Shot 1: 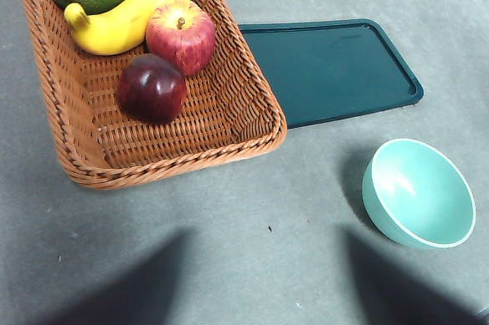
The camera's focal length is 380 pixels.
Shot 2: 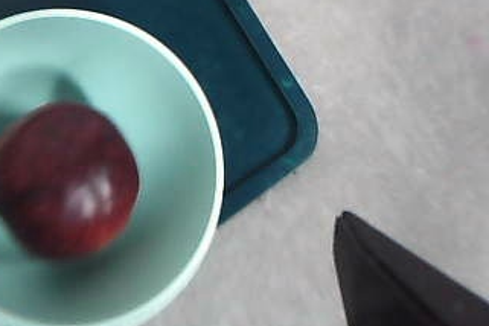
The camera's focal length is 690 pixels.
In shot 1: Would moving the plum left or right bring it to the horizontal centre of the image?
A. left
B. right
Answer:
B
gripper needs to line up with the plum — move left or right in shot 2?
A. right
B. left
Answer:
B
